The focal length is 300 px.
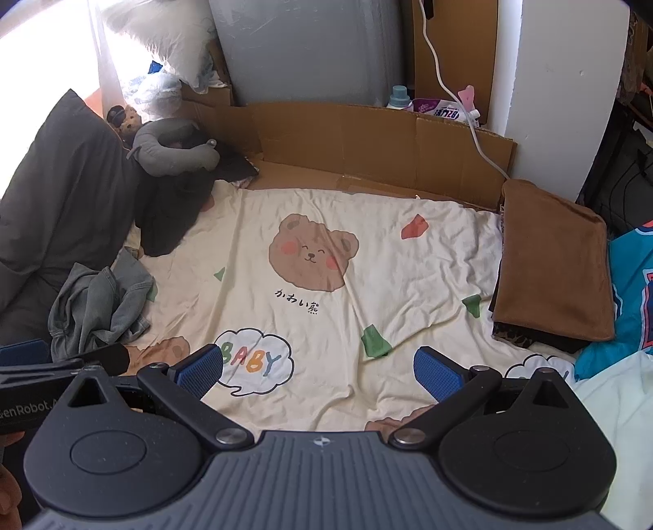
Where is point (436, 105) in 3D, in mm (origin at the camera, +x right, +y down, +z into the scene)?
(252, -382, 572)

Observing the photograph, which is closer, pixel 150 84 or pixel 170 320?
pixel 170 320

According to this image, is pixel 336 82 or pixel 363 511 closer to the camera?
pixel 363 511

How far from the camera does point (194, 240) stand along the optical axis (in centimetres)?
69.8

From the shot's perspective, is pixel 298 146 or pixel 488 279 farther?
pixel 298 146

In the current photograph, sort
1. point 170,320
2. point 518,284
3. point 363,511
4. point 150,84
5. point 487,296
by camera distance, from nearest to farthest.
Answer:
point 363,511
point 518,284
point 487,296
point 170,320
point 150,84

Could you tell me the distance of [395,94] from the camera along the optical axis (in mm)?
636

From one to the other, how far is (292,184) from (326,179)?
0.308 ft

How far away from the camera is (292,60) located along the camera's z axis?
1.984 feet

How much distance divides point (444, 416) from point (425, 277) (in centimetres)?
52.5

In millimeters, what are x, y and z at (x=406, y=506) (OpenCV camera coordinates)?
(13, 36, 36)

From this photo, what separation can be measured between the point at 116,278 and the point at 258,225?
15.57 inches

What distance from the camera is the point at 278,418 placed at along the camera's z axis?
0.447 m

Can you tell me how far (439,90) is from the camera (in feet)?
2.352

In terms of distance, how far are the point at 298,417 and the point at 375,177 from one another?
0.600m

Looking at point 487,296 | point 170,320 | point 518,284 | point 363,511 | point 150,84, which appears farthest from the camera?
point 150,84

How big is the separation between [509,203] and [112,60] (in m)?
1.118

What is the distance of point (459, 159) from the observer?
0.583 meters

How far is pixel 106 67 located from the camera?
1.829 ft

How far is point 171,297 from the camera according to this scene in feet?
2.008

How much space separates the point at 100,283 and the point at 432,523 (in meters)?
0.738

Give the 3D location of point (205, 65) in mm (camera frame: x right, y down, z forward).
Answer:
(-330, -581, 645)

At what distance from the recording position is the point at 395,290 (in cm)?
55.6
